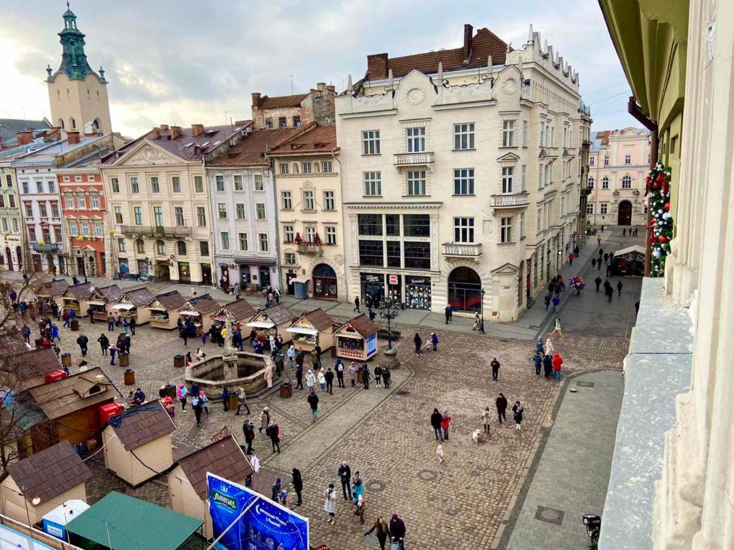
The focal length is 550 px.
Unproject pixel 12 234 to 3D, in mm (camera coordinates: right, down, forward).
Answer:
(-39313, -4511, 61125)

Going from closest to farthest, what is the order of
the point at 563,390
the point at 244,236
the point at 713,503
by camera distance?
1. the point at 713,503
2. the point at 563,390
3. the point at 244,236

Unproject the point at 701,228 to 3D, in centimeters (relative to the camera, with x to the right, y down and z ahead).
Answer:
(307, -43, 505)

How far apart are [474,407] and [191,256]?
34317 mm

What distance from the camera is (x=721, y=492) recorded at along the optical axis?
2.39m

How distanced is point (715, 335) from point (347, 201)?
39075 millimetres

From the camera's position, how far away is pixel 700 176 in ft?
16.5

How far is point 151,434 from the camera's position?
62.4 feet

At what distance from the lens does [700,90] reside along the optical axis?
5035 millimetres

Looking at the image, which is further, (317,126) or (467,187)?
(317,126)

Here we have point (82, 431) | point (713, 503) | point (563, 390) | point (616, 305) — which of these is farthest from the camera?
point (616, 305)

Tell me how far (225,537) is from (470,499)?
755 cm

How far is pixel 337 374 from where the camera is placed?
27.1 m

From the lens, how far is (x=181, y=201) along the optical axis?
161 feet

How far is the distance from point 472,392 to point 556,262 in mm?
29482

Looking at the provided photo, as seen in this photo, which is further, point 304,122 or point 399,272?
point 304,122

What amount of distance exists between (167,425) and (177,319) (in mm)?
19283

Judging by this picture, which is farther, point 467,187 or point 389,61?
point 389,61

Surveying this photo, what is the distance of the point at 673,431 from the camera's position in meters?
3.63

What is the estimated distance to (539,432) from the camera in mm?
21062

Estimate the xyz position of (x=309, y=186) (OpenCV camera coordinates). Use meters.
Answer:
(-4.53, -6.97, 43.19)

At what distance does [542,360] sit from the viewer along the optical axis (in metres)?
27.1

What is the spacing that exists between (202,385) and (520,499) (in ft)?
52.9
